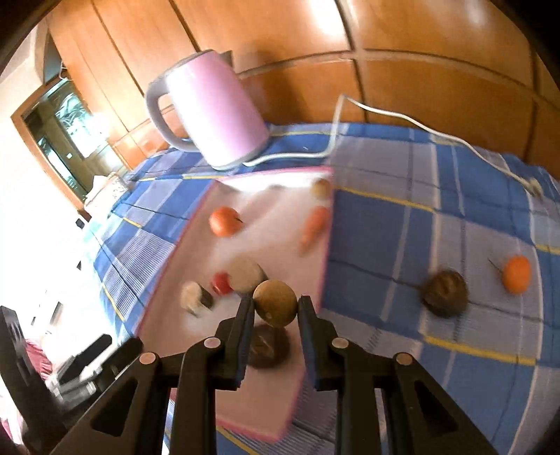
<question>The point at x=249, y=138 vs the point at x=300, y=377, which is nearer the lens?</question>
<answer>point at x=300, y=377</answer>
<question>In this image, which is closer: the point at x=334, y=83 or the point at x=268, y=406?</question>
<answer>point at x=268, y=406</answer>
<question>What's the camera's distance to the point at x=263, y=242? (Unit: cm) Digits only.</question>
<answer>25.4</answer>
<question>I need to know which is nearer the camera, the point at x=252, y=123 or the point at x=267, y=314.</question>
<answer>point at x=267, y=314</answer>
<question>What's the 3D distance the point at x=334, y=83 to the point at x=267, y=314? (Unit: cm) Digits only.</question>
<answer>44.3</answer>
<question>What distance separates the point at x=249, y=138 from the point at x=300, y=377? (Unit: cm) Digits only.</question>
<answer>38.1</answer>
